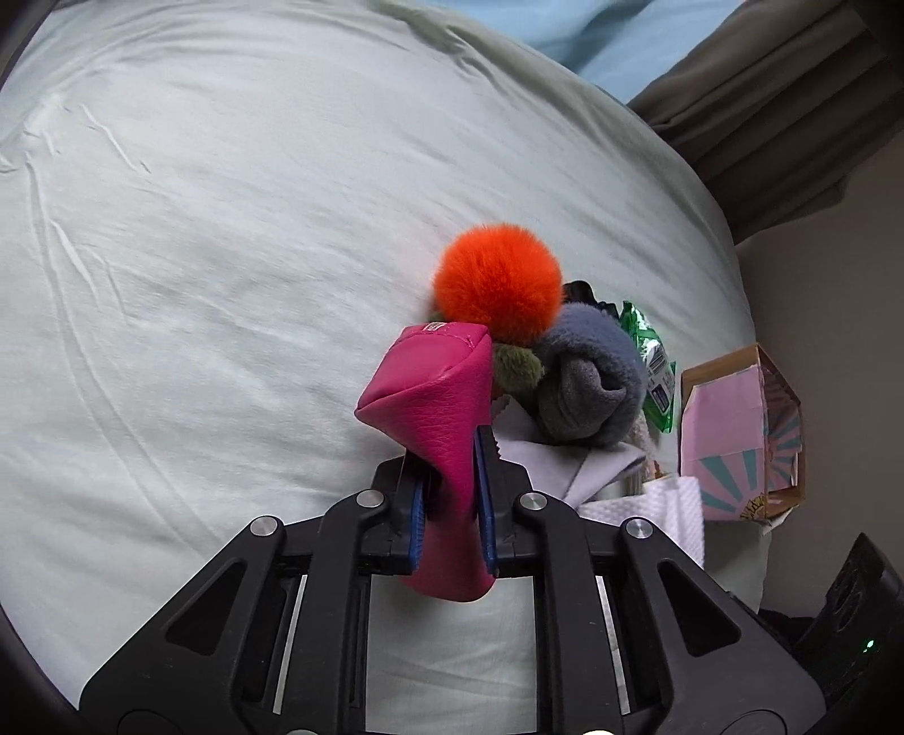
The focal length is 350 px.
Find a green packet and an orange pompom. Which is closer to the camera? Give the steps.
Green packet: at (660, 389), depth ~ 25.5 cm
Orange pompom: at (497, 276), depth ~ 16.9 cm
Depths: 16.9 < 25.5
Closer: orange pompom
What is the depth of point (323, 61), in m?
0.236
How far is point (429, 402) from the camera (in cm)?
8.5
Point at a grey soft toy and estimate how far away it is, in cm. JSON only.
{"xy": [588, 399], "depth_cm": 16.5}
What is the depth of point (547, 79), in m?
0.374
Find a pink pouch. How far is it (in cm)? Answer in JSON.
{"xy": [428, 391], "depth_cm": 8.4}
